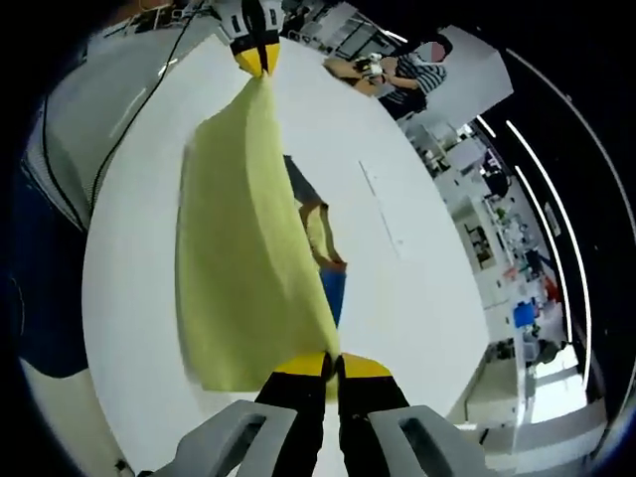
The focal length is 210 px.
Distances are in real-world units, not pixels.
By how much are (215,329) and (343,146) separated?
537 millimetres

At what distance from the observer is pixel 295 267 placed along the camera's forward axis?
4.95 inches

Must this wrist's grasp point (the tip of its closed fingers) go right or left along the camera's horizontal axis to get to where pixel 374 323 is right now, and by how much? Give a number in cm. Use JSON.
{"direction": "right", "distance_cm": 6.7}

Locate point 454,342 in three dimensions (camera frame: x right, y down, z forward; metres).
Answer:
(0.365, 0.255, 0.494)

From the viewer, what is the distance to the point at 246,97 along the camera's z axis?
0.169 metres

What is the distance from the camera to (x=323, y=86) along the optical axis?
70.2cm

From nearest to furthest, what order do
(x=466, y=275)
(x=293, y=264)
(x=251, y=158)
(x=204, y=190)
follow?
1. (x=293, y=264)
2. (x=251, y=158)
3. (x=204, y=190)
4. (x=466, y=275)

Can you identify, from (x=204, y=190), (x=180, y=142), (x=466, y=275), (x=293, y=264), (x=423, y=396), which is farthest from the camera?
(x=466, y=275)

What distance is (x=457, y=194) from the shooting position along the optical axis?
6.304 ft

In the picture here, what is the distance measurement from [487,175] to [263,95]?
500.4cm

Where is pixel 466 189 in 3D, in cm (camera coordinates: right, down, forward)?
(148.7, -70.5, 184.5)

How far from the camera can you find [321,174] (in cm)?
41.9

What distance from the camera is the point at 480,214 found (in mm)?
1914

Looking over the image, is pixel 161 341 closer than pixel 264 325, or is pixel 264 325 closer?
pixel 264 325

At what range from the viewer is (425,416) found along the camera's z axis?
0.048 m

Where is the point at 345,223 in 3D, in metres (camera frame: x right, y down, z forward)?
(0.032, -0.060, 0.399)

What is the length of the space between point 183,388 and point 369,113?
114.3cm

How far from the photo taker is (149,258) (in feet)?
0.587

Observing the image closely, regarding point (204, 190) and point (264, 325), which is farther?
point (204, 190)

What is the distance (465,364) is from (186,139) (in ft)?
2.959

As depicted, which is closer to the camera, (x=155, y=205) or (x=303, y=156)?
(x=155, y=205)

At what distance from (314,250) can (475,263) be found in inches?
187.19

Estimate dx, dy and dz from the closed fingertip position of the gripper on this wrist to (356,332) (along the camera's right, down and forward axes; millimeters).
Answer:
(32, 67, 187)

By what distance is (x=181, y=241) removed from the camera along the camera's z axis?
20.2 centimetres

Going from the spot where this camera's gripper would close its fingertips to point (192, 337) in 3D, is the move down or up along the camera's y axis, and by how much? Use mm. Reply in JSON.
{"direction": "down", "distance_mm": 24}

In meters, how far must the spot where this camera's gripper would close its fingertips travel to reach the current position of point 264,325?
0.056

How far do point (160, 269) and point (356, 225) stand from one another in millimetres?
349
